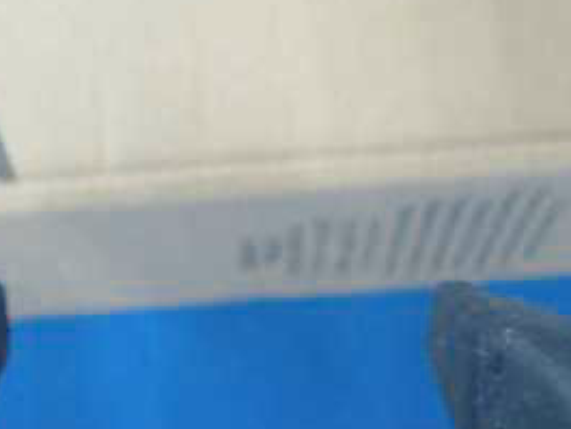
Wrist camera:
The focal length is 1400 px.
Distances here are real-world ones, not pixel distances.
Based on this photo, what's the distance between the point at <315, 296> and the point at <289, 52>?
~7.9 centimetres
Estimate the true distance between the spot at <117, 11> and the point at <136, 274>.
~6.1 centimetres
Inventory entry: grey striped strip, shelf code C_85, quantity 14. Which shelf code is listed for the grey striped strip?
The listed shelf code is C_85.
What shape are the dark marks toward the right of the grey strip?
They are narrow, slanted bars.
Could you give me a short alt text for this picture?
A blurry close-up of a grey strip with dark markings between a beige surface and a bright blue area.
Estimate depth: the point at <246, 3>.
~26.5 centimetres
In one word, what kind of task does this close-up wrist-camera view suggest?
Manipulation
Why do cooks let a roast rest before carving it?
So it keeps its juices
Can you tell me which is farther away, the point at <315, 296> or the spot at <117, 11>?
The point at <315, 296>
